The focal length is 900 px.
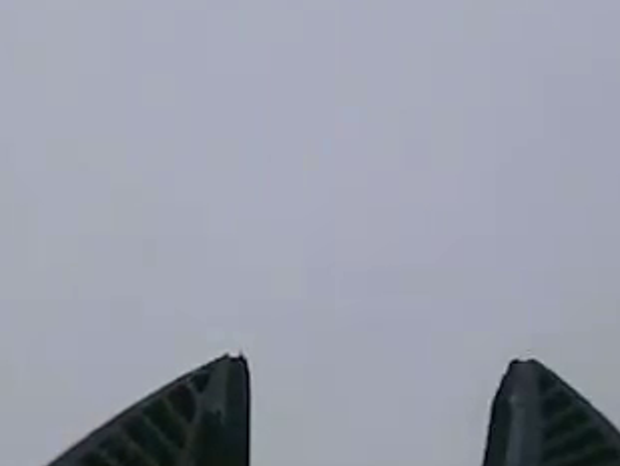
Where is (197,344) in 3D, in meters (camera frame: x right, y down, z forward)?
(-0.050, 0.050, 0.406)

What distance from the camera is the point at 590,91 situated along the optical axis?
1.077 ft

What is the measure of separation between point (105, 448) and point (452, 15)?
0.258 metres

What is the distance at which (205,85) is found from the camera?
0.354m

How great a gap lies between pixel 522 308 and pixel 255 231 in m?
0.114

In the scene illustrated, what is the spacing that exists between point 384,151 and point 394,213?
0.087ft

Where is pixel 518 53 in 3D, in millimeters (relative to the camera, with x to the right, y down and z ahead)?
(76, -66, 327)

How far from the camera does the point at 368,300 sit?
0.381 meters

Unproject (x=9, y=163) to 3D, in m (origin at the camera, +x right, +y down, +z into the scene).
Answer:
(-0.127, -0.029, 0.385)

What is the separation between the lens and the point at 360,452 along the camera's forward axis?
0.417 metres

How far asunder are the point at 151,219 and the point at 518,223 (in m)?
0.152

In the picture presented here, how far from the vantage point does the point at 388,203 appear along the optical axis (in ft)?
1.183

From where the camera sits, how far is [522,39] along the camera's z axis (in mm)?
325

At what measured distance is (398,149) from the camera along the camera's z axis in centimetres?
35.0

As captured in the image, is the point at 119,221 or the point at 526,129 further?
the point at 119,221

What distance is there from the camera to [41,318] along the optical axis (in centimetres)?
41.5

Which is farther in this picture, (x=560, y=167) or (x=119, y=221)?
(x=119, y=221)

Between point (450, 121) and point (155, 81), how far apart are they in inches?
4.61

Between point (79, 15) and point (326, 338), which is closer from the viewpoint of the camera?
point (79, 15)

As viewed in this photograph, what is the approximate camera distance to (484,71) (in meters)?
0.332

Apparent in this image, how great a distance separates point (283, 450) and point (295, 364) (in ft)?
0.163
